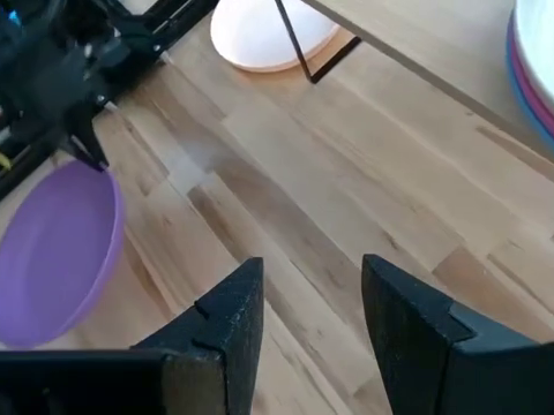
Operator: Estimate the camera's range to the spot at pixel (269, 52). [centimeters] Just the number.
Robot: 48.7
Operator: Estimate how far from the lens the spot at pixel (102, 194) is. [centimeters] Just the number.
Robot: 38.7
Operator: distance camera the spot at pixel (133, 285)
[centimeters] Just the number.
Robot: 43.0
